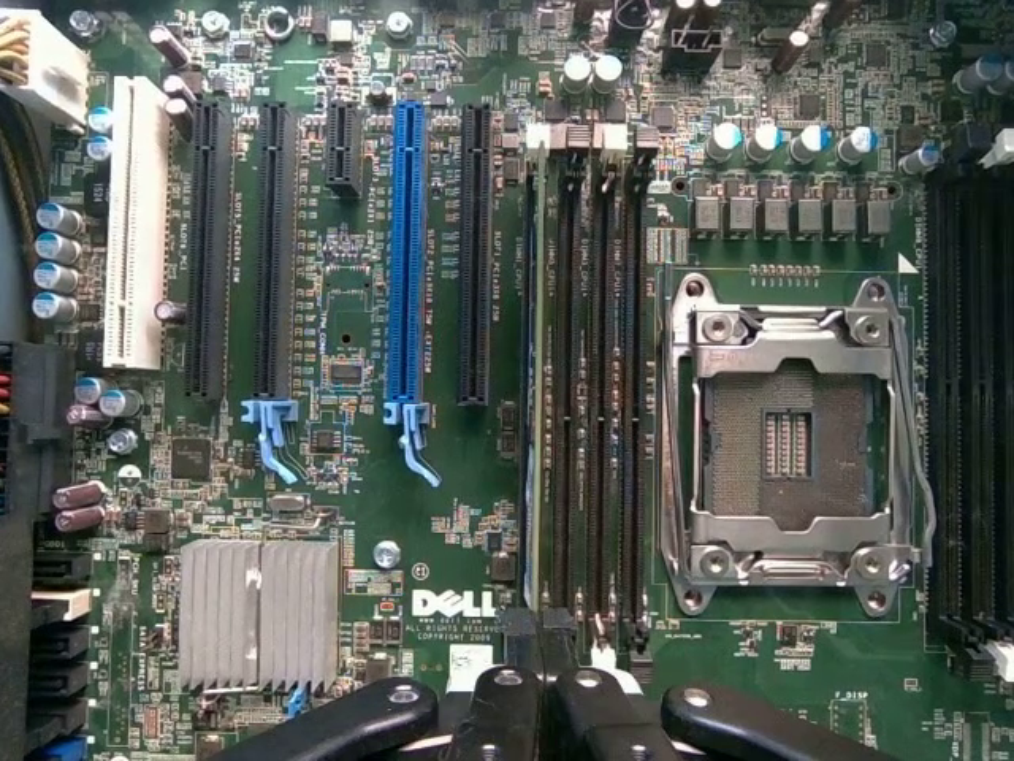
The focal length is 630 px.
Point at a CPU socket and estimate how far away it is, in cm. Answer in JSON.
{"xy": [786, 455], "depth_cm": 18.8}
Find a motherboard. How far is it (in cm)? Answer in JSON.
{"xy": [463, 324], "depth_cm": 18.8}
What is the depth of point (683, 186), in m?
0.193
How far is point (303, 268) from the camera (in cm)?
19.4
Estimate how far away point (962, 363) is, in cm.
19.0
